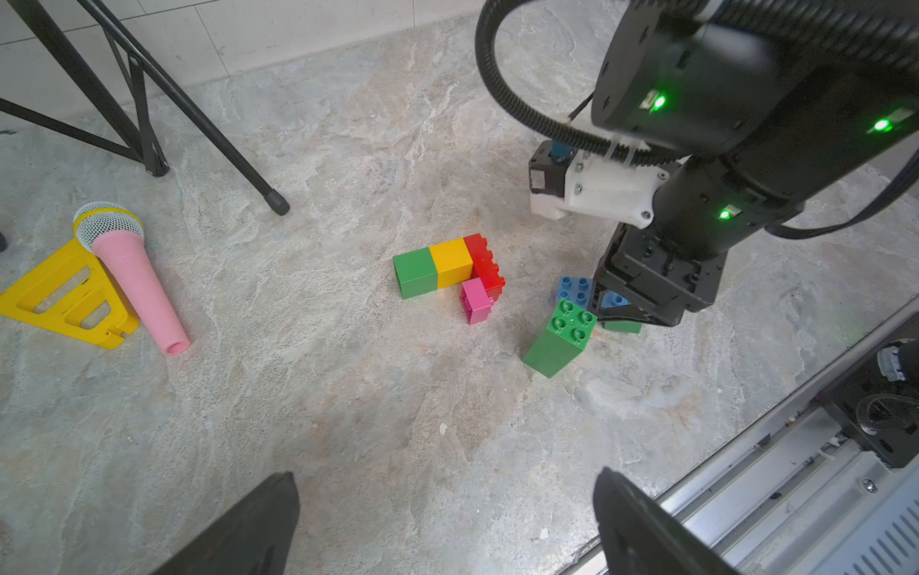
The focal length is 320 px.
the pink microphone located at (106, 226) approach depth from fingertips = 24.6 centimetres
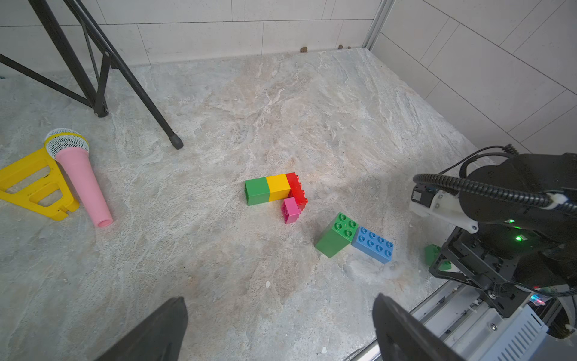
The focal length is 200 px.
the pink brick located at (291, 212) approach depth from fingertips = 21.8 centimetres
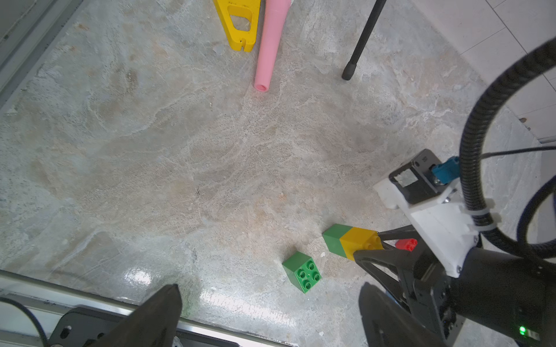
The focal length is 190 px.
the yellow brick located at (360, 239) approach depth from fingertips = 13.2 centimetres
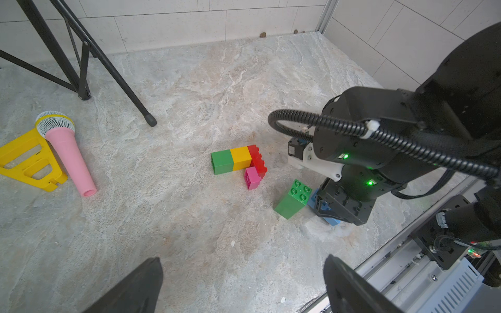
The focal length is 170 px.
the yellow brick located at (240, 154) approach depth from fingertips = 25.5 centimetres
